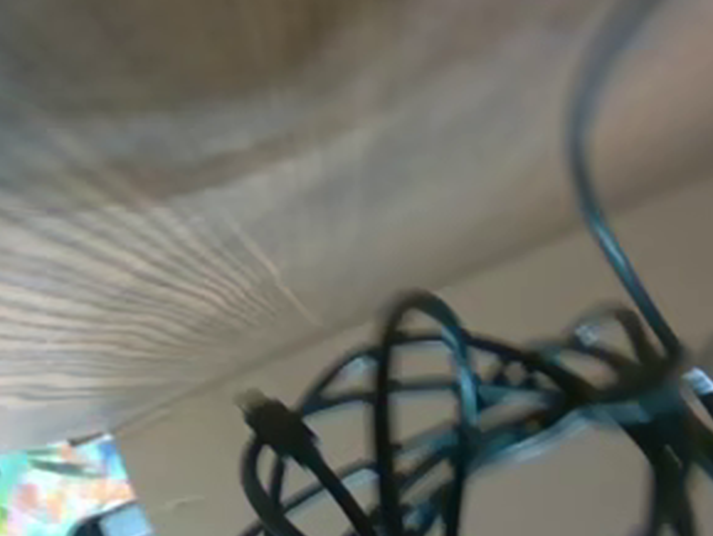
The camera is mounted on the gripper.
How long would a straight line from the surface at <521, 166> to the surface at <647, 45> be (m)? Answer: 0.100 meters
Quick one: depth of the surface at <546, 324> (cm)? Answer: 86.8 centimeters
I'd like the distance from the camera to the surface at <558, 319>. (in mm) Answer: 869 millimeters
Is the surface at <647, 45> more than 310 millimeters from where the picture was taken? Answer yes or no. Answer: No
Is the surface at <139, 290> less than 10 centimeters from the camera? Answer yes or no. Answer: No
